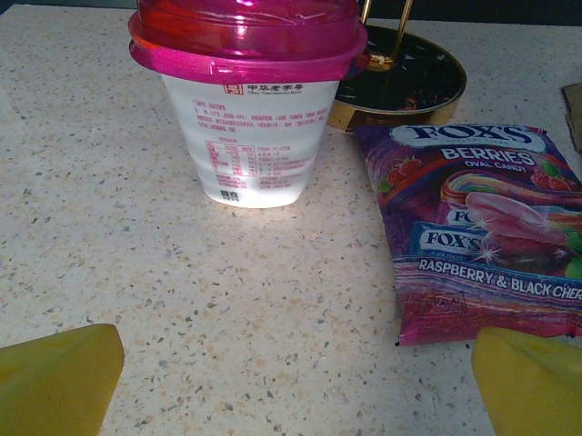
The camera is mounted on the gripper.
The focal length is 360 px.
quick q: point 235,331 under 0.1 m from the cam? no
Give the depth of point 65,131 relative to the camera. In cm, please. Around 24.7 cm.
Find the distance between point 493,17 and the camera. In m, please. 0.421 m, roughly.
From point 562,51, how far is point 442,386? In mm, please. About 413 mm.
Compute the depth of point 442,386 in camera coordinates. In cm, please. Approximately 15.4 cm.
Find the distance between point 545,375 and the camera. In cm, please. 6.8 cm from the camera.
